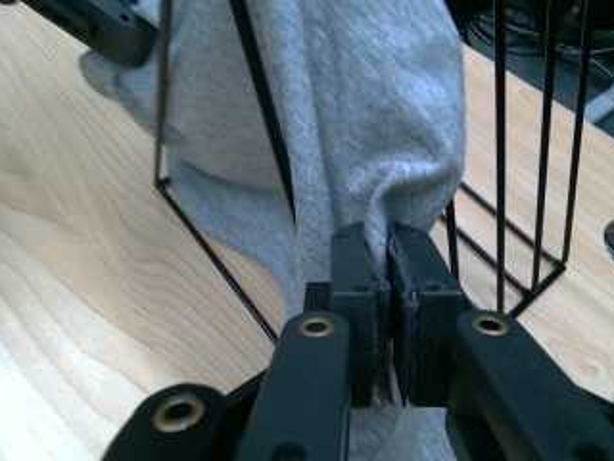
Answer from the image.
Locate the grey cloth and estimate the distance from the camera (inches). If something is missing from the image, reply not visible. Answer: (x=357, y=123), 4.7 inches
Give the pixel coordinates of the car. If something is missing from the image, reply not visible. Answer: not visible
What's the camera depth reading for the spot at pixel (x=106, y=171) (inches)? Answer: 10.4 inches
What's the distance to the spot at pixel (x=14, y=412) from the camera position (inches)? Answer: 7.3 inches
